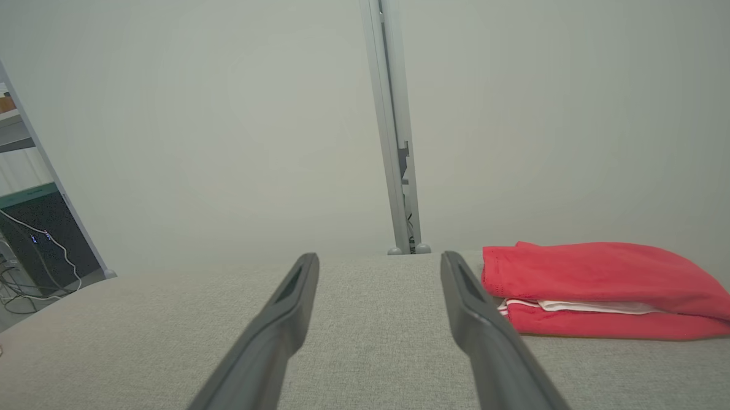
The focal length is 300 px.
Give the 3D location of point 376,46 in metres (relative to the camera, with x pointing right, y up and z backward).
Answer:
(0.026, 0.337, -0.641)

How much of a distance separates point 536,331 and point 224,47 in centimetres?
79.1

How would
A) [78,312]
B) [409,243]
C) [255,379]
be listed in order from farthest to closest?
[409,243] → [78,312] → [255,379]

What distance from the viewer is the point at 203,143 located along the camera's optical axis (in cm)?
77.9

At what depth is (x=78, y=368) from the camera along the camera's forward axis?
1.106 feet

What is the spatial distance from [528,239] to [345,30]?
643 millimetres

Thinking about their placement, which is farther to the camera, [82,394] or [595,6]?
[595,6]

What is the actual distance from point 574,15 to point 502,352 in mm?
726

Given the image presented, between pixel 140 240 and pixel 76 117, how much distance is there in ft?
1.24

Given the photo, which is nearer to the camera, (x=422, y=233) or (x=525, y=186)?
(x=525, y=186)

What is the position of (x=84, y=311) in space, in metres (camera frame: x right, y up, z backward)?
(-0.454, -0.172, -0.483)

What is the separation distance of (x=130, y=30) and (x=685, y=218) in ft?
4.42

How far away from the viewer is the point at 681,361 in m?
0.22

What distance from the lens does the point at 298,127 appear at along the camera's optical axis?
2.393ft

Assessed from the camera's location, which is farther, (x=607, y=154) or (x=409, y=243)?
(x=409, y=243)

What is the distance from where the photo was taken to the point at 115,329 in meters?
0.40

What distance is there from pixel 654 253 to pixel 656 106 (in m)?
0.43

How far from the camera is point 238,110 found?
0.74 metres

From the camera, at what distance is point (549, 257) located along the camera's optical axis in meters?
0.34

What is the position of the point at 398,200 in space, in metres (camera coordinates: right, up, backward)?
(0.085, 0.013, -0.762)

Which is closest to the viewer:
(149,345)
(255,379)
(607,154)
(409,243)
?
(255,379)

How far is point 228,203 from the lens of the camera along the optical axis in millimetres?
830

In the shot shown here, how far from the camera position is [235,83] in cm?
71.3
